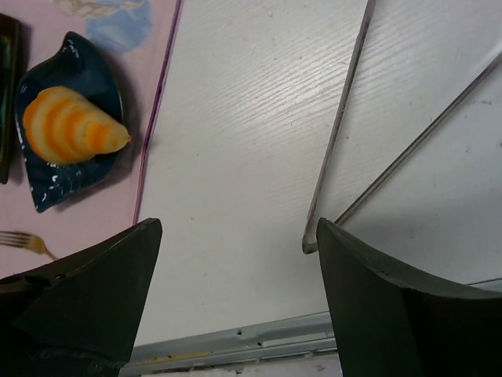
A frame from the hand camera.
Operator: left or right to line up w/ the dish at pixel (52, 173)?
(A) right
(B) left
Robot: (B) left
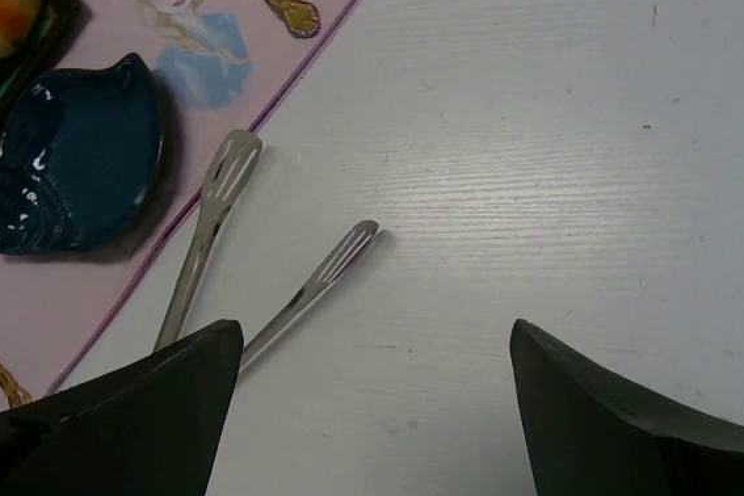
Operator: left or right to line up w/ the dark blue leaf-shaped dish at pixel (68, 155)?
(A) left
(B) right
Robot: (A) left
